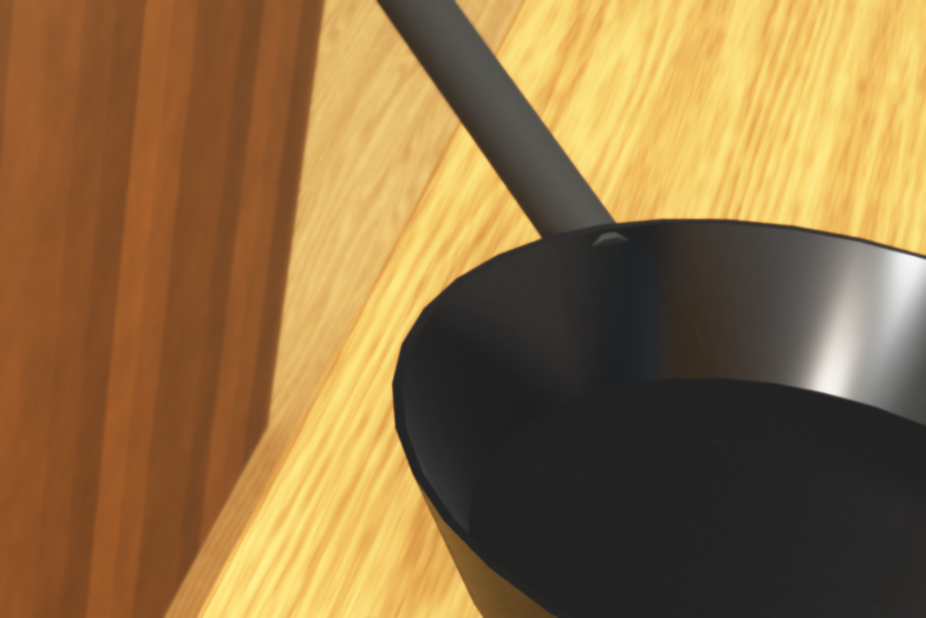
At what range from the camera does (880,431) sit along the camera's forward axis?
33.72 inches

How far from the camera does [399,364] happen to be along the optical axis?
77.3 centimetres

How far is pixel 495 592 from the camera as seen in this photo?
0.712m

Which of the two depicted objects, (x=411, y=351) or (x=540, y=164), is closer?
(x=411, y=351)

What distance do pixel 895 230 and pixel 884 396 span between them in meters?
0.122

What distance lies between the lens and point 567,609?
758 mm

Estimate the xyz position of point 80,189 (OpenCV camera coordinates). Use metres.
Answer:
(-0.220, -0.068, 1.624)

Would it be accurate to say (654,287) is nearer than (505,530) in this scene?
No

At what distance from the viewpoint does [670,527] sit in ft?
2.616

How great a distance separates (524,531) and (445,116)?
2.168 meters

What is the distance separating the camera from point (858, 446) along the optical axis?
848 mm

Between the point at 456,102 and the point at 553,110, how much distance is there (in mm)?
117

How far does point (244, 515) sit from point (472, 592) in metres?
1.562

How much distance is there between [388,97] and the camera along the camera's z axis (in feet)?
9.696

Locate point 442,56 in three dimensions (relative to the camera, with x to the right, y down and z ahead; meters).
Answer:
(-0.007, -0.081, 0.910)

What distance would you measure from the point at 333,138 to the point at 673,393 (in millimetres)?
2023

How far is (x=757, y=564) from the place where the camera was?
0.789m

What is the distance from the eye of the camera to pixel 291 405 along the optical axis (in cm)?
244.0

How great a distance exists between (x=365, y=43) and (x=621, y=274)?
2.222m

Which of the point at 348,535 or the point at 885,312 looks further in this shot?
the point at 885,312

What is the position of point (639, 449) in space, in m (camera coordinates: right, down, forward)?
(0.052, 0.041, 0.829)
